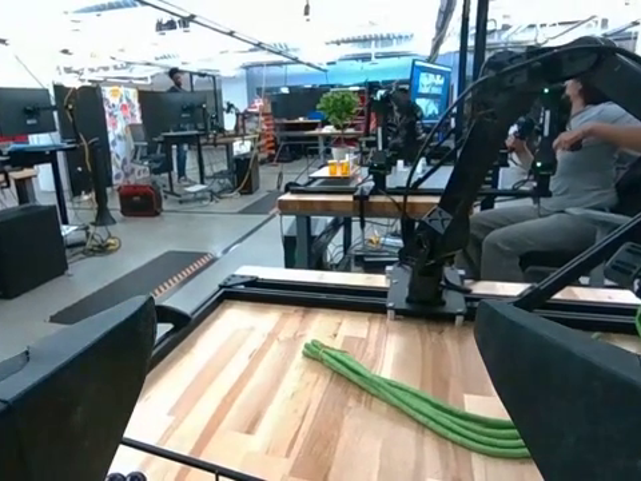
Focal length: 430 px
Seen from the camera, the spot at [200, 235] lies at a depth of 4.2 m.
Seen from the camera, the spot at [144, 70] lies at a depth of 5.3 m.
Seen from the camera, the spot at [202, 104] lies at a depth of 5.3 m.
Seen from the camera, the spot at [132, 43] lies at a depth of 5.2 m.
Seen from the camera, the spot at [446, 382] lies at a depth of 0.6 m.
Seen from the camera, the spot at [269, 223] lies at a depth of 4.5 m.
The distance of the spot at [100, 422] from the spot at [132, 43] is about 6.1 m.
